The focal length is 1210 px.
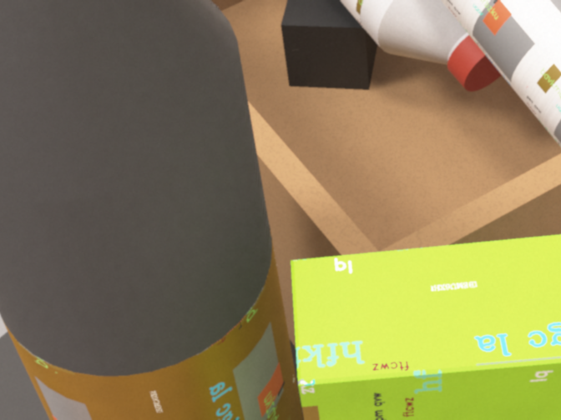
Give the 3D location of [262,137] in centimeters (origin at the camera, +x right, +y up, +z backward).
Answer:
(-0.7, 2.7, -45.4)

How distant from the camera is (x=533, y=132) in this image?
1.971 ft

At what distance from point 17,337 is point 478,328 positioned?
14.1 cm

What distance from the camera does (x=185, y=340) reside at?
0.344m

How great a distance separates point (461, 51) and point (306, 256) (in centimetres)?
15.1

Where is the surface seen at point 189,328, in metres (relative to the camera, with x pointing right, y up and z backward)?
(-0.026, -0.034, -0.341)

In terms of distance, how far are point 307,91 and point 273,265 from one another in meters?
0.274

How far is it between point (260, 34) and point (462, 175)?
0.152m

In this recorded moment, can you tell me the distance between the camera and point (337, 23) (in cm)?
60.5

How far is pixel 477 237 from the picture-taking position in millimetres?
418

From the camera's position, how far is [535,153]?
0.592 metres

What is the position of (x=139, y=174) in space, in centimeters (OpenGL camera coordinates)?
(-3.4, 0.9, -29.1)

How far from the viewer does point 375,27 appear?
1.864 ft

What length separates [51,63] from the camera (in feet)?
0.912

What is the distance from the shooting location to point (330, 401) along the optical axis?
0.298 meters

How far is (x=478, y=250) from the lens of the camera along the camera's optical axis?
1.025 ft

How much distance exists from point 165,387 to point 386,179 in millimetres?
259

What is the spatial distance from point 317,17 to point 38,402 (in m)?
0.236
